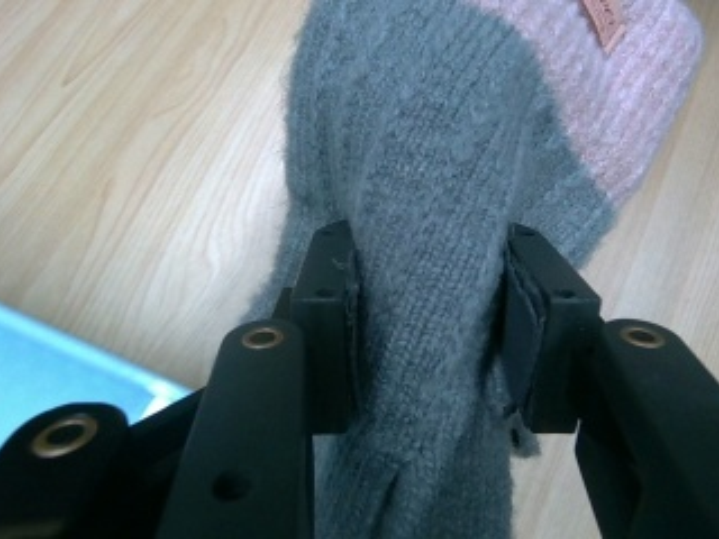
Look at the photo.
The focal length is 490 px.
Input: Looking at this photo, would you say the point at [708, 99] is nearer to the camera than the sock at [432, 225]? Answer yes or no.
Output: no
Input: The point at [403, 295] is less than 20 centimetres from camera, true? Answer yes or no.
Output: yes
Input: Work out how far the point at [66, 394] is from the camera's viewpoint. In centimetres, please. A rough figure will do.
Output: about 24 centimetres
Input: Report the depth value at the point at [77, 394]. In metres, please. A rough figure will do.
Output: about 0.24 metres
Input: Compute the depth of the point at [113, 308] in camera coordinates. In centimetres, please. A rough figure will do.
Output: about 26 centimetres
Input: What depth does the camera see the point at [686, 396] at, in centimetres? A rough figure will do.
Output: about 6 centimetres
